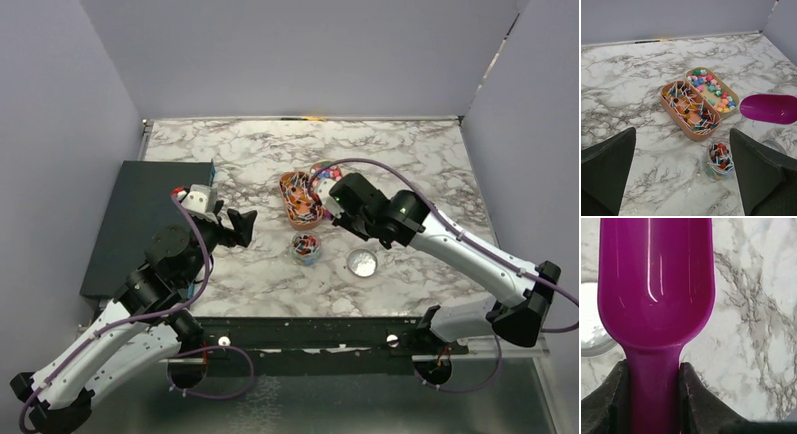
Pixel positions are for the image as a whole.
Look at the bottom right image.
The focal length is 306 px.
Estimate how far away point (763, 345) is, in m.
0.470
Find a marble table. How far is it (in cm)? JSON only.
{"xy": [793, 296], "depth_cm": 46.0}
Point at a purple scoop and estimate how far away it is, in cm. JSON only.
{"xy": [657, 257], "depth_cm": 16.0}
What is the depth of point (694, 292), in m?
0.152
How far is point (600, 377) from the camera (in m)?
0.366
